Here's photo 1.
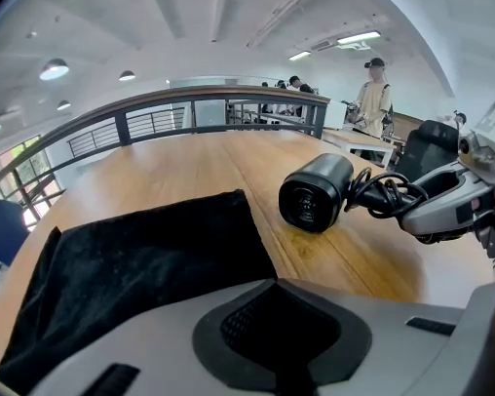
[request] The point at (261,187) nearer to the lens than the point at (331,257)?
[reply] No
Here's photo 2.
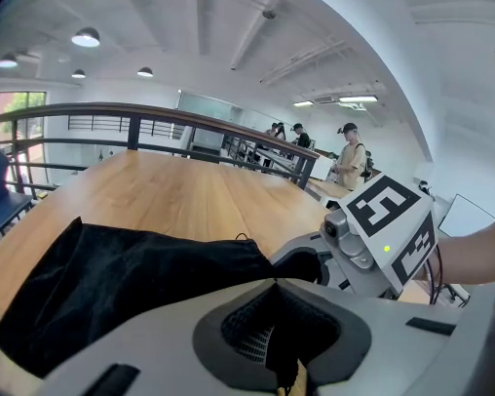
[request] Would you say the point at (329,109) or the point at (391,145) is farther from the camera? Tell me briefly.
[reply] The point at (329,109).
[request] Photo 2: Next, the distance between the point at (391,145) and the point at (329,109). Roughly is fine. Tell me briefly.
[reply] Approximately 2788 mm.
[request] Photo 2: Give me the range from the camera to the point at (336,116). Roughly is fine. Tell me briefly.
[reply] Depth: 4350 mm.
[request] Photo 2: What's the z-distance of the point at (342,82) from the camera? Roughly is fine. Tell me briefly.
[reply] About 2940 mm from the camera.
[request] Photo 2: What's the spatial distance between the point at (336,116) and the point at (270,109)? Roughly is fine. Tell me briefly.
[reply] ~2573 mm
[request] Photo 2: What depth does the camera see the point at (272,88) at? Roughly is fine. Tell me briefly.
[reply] About 5084 mm.
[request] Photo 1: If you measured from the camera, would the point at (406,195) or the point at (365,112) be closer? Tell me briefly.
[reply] Going with the point at (406,195).
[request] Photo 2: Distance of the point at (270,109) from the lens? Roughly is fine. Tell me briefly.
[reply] Estimated at 5453 mm.
